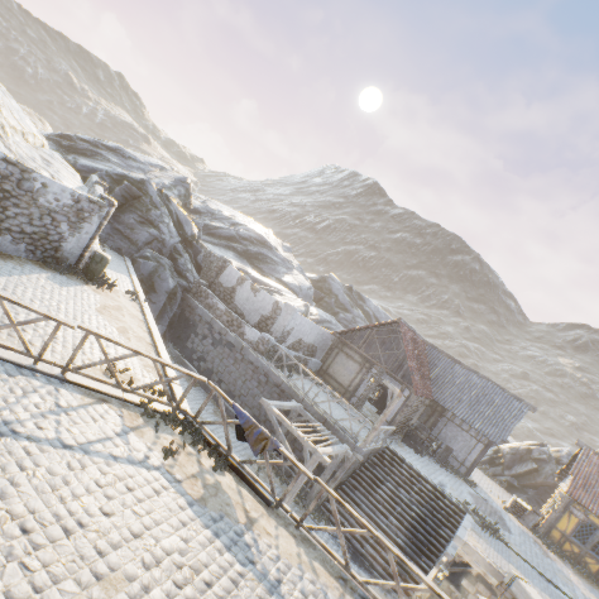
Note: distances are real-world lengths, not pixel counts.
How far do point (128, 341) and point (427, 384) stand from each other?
20125 millimetres

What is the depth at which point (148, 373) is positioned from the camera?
37.4 feet

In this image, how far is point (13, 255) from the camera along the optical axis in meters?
12.8

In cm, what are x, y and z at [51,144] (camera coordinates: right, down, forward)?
(-1903, -1185, 2882)

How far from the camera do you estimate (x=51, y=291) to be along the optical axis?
12.2m

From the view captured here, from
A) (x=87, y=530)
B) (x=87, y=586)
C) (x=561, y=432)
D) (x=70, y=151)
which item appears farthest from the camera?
(x=561, y=432)

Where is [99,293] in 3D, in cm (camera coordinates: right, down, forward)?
(-771, -22, 1480)

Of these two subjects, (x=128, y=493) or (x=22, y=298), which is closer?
(x=128, y=493)

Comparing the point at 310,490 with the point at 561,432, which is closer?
the point at 310,490

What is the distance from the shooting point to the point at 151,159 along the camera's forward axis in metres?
33.5

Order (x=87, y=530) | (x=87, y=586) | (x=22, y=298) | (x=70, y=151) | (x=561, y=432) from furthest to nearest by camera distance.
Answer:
(x=561, y=432)
(x=70, y=151)
(x=22, y=298)
(x=87, y=530)
(x=87, y=586)

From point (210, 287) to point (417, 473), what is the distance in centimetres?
1565

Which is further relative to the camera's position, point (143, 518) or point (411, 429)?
point (411, 429)

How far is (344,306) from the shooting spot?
44129 millimetres

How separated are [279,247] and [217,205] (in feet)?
25.6

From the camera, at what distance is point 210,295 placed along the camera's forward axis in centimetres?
2448

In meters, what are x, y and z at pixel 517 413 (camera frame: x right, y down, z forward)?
(13.40, 7.08, 26.97)

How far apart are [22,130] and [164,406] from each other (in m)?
20.9

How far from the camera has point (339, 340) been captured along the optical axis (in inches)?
1038

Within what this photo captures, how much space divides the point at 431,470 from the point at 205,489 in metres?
18.0

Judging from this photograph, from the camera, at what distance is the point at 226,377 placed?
2199cm

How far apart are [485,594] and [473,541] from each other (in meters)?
1.66

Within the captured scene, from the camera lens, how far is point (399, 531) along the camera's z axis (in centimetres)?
1827
